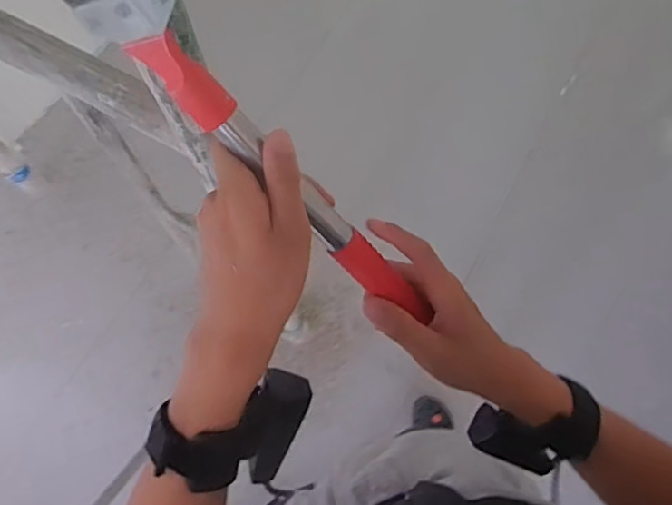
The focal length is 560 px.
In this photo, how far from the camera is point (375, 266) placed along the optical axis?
1.309ft

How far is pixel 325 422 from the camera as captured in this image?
165.5cm

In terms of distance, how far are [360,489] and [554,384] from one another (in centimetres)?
21.2

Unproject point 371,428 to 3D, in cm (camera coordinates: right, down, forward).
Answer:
(10.1, 48.7, 165.1)

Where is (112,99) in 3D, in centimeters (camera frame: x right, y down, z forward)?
(-19.8, -13.6, 48.7)

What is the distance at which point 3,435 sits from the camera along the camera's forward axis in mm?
2063

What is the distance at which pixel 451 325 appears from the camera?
0.41 metres

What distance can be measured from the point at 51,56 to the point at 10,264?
4.929 feet

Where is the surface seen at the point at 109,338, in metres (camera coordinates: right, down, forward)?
(-0.738, 0.272, 1.884)

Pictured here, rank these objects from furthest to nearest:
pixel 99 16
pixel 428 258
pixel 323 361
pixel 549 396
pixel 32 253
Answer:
pixel 32 253
pixel 323 361
pixel 549 396
pixel 428 258
pixel 99 16

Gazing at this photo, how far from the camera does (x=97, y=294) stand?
1863 mm

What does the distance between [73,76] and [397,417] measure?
1.37 metres

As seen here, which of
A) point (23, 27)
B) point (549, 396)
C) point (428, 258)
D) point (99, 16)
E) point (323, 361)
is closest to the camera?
point (99, 16)

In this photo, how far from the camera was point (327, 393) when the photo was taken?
1658mm

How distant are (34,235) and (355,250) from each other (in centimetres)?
172.5

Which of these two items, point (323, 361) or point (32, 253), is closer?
point (323, 361)

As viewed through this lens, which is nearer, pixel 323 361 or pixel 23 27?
pixel 23 27

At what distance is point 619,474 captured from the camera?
47.0 centimetres

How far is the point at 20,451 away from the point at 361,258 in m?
2.16

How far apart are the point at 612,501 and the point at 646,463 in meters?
0.04

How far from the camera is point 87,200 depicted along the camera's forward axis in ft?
6.06

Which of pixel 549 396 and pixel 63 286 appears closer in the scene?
pixel 549 396

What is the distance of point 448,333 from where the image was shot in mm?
406
